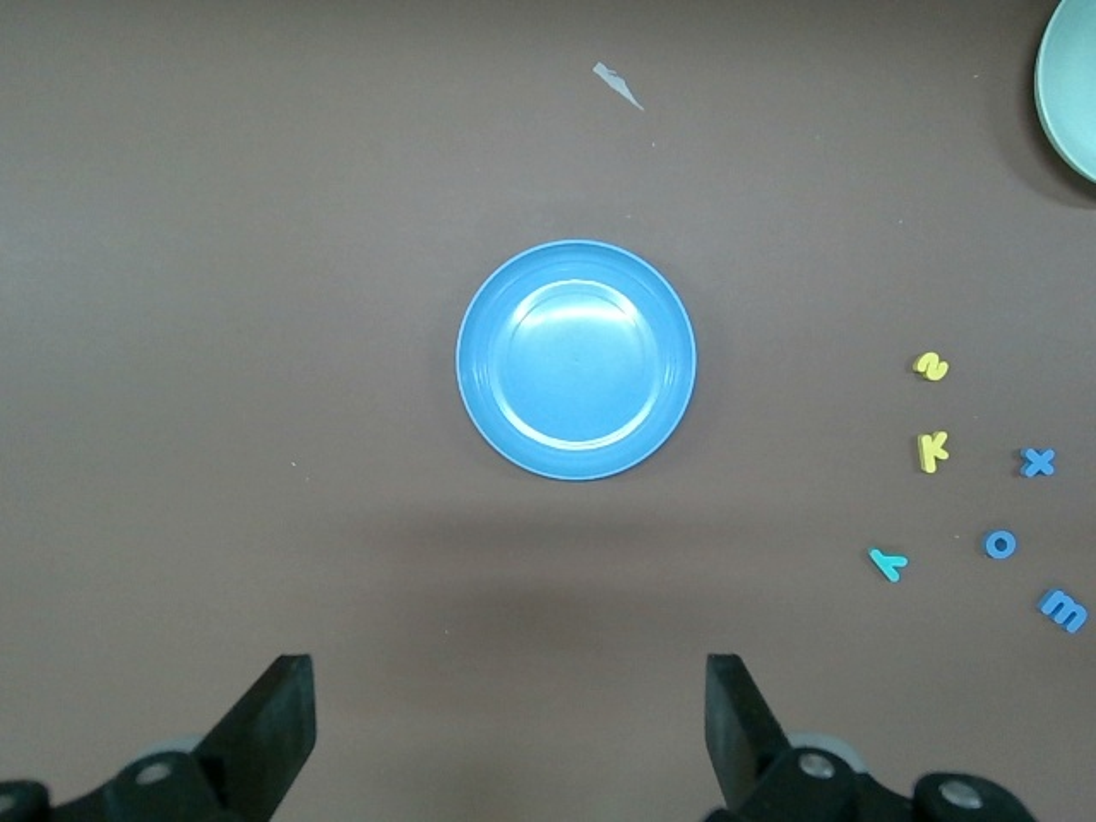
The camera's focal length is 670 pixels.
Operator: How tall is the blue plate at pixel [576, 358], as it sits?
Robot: 2.2 cm
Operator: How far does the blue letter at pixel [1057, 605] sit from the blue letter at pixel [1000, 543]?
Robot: 7.3 cm
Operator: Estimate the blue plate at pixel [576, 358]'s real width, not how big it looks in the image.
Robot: 19.8 cm
